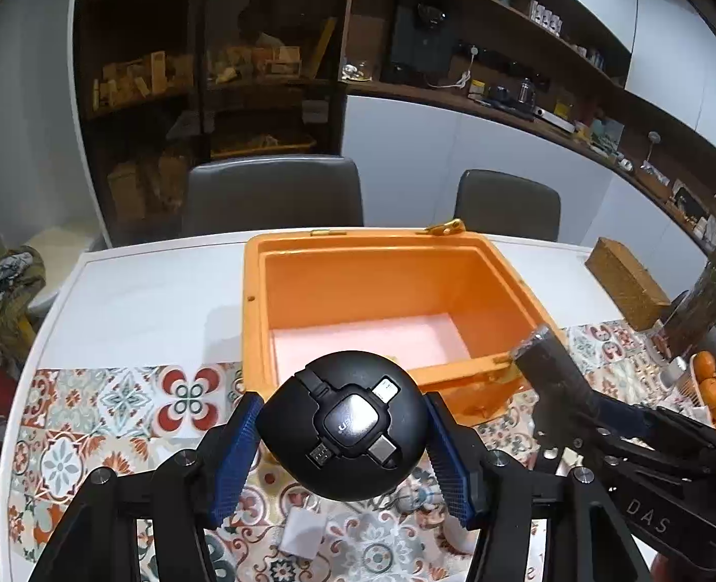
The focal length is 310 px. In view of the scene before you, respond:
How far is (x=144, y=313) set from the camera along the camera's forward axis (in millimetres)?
395

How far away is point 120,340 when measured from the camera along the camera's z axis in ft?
1.156

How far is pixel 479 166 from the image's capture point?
1.043 metres

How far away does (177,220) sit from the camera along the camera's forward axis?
1.038m

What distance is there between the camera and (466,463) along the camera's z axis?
0.076 m

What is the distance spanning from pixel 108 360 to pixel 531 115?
5.684 feet

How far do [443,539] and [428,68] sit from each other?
4.778 ft

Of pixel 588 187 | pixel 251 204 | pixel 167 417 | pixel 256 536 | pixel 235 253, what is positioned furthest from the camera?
pixel 588 187

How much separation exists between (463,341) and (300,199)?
0.429m

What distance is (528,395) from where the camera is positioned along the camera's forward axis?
38.2 cm

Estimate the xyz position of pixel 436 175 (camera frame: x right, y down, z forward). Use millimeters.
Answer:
(278, -411, 1030)

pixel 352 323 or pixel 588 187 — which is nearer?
pixel 352 323

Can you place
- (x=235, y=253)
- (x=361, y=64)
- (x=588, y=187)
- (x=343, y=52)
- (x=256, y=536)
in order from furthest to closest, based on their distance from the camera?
1. (x=588, y=187)
2. (x=361, y=64)
3. (x=343, y=52)
4. (x=235, y=253)
5. (x=256, y=536)

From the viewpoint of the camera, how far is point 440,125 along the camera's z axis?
0.902 meters

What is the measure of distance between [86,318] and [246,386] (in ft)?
1.351

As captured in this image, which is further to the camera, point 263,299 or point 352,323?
point 352,323

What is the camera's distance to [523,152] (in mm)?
1042

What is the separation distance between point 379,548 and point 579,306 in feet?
2.028

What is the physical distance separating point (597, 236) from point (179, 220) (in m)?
2.251

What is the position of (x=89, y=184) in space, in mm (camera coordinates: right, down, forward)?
(-890, -392, 716)

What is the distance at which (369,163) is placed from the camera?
3.074 feet

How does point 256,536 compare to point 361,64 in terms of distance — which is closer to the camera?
point 256,536

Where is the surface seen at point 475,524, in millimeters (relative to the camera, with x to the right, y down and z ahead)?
(32, 59, 59)
